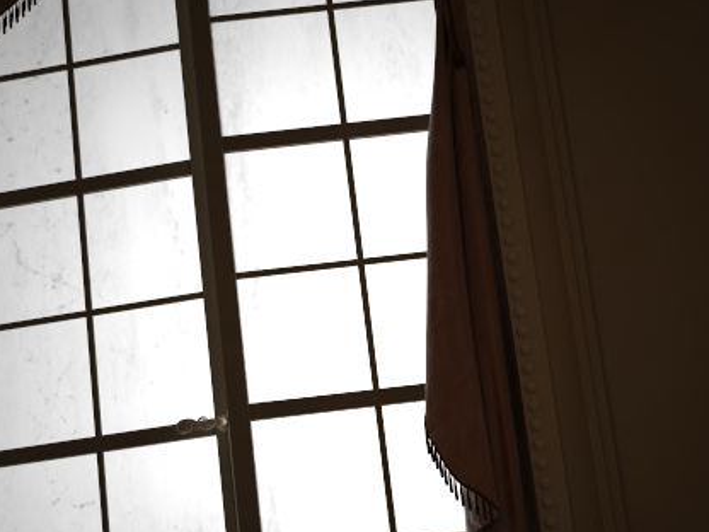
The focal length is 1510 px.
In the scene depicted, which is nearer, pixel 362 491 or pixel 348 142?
pixel 362 491

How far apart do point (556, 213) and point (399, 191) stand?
48cm

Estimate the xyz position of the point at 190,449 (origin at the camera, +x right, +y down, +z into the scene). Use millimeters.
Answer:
(-371, 414, 3406)

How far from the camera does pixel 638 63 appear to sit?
307 cm

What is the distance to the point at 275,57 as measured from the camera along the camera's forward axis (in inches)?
139

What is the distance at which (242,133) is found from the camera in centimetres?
347

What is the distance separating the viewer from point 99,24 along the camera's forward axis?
3.72m

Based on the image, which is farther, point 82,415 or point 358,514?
point 82,415

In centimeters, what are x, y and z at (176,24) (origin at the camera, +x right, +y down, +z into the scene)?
(-43, -58, 368)

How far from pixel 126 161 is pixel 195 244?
0.90 feet

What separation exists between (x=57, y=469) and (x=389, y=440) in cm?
78

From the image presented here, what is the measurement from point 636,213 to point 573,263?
0.16m

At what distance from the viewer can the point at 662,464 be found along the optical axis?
9.46 ft

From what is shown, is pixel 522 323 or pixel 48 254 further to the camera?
pixel 48 254

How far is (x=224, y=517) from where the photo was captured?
335 centimetres

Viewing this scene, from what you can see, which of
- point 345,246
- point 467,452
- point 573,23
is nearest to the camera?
point 467,452

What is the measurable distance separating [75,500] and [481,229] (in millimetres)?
1128

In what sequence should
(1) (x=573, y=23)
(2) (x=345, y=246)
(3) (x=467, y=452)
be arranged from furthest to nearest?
(2) (x=345, y=246) > (1) (x=573, y=23) > (3) (x=467, y=452)

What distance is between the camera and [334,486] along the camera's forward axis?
10.6 feet

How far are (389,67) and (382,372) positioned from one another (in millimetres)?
719

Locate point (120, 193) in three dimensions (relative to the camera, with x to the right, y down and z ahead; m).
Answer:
(-0.55, -0.17, 3.60)

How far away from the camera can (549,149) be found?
3092 mm

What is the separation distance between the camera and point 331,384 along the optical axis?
3.31 meters
